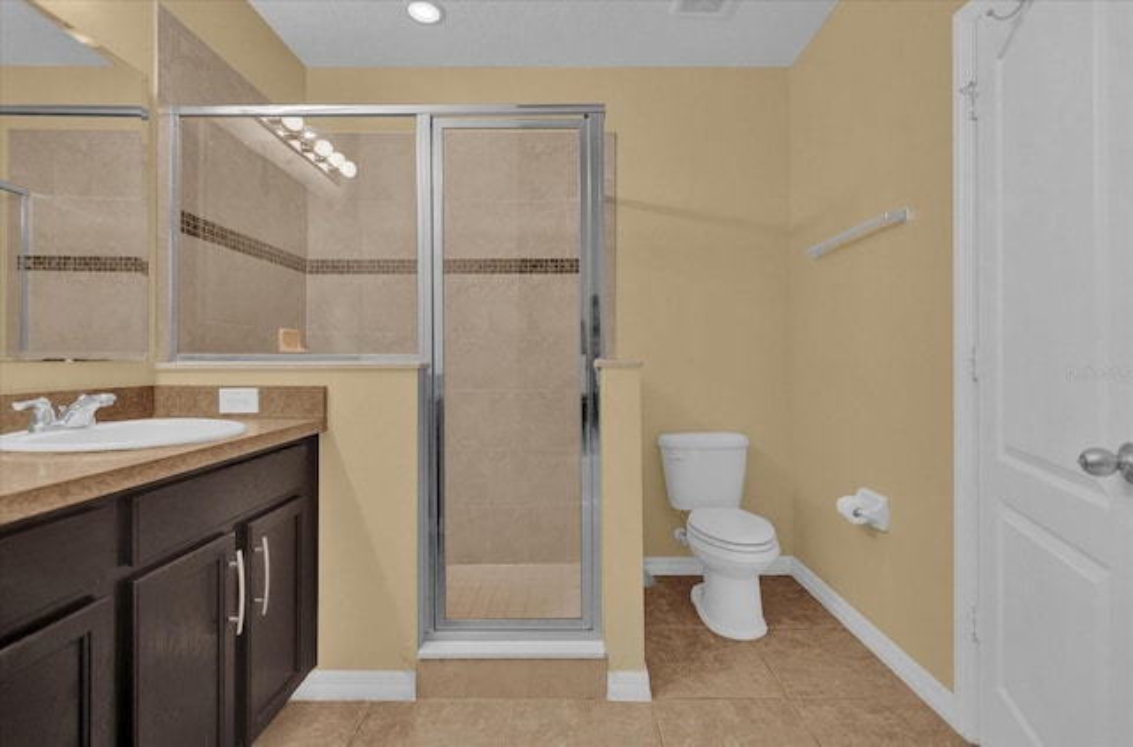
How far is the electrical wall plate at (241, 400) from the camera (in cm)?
176.1
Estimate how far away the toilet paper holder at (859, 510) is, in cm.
200.2
